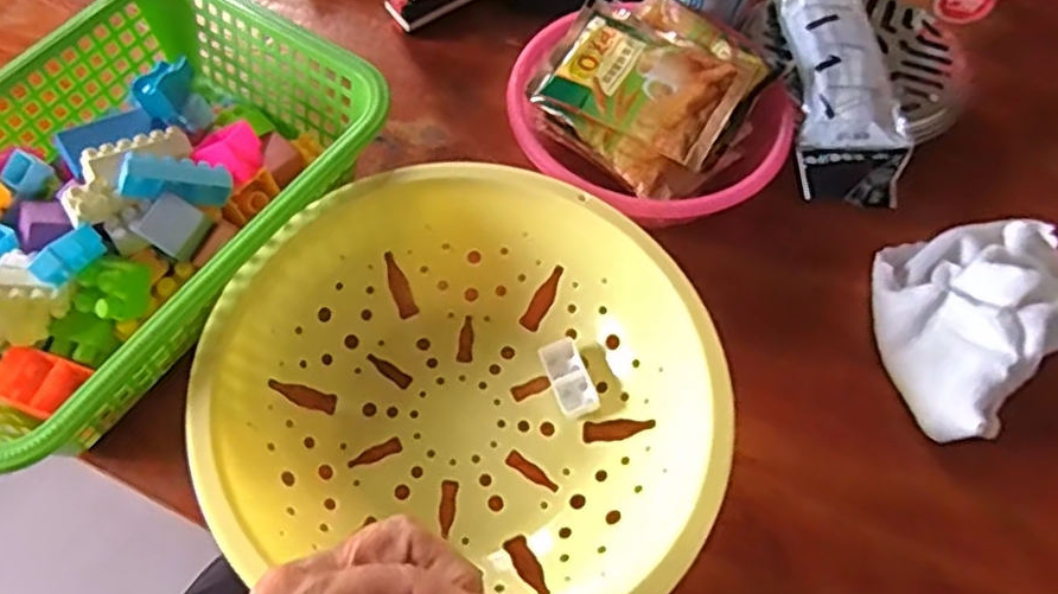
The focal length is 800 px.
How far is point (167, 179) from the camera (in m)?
0.440
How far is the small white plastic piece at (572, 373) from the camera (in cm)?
43.8
